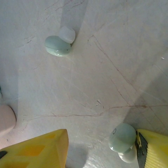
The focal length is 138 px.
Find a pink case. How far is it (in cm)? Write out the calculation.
Position in the image: (1, 121)
Endpoints: (2, 104), (2, 135)
Size in the image = 135 - 104 = 31 px
Physical size ~ 4.4 cm
Depth = focal length * physical size / size in the image = 138 * 4.4 / 31 = 19.6 cm
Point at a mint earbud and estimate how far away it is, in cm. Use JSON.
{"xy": [122, 138], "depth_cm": 8.7}
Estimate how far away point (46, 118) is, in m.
0.155
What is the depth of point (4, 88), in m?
0.202
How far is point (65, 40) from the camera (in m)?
0.100
